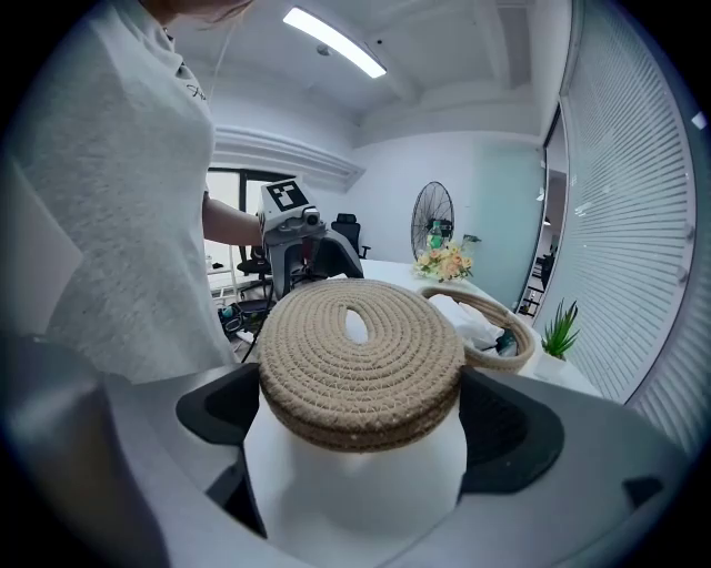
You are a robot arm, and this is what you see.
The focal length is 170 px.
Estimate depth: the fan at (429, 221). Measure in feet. approx. 4.4 feet
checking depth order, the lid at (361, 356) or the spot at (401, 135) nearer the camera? the lid at (361, 356)
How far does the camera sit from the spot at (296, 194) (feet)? approx. 0.8 feet
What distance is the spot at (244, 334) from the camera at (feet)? approx. 4.4 feet
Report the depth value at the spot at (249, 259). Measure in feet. approx. 7.5 feet
